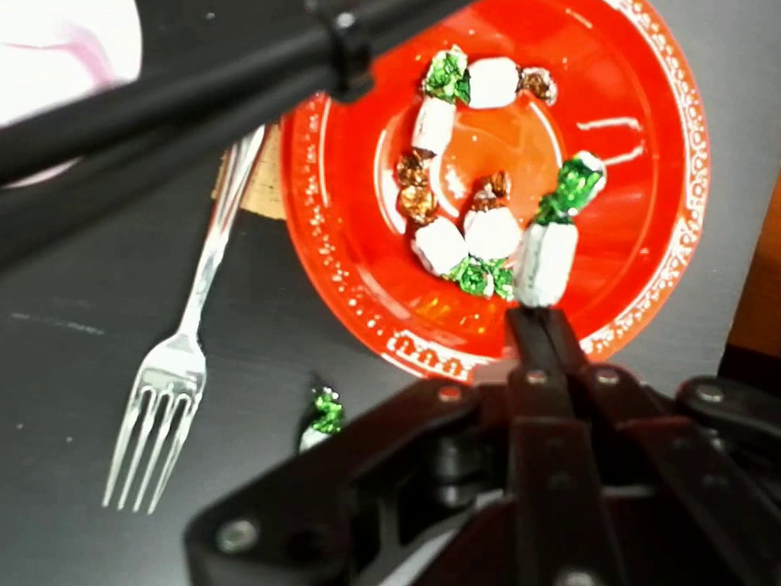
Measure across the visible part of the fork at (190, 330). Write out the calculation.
Actual span: about 16.6 cm
Opposite edges: (122, 509), (262, 142)
Apparent span = sqrt((262 - 122)^2 + (509 - 142)^2) = 393 px
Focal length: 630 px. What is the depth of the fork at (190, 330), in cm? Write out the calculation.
Distance = focal length * actual span / apparent span = 630 * 16.6 / 393 = 26.6 cm
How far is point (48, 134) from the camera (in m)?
0.09
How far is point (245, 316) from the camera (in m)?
0.27
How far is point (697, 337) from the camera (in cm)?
33.8
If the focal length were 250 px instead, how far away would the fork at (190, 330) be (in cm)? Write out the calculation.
Distance = focal length * actual span / apparent span = 250 * 16.6 / 393 = 10.6 cm
